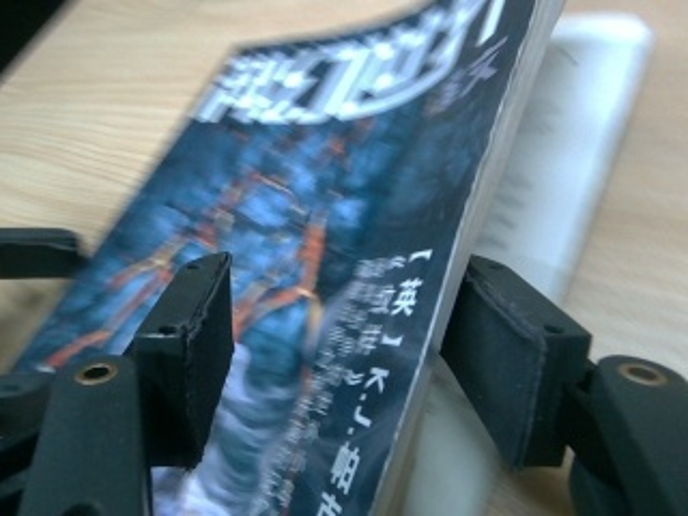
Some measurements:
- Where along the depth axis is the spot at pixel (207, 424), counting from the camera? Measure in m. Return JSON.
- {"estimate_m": 0.080}
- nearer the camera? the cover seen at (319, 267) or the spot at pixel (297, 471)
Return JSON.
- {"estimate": "spot at pixel (297, 471)"}
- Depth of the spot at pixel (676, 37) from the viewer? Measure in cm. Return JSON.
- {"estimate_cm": 14.5}
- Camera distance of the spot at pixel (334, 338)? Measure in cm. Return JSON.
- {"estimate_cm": 12.6}
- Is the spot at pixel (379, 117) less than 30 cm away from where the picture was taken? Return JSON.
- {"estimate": true}
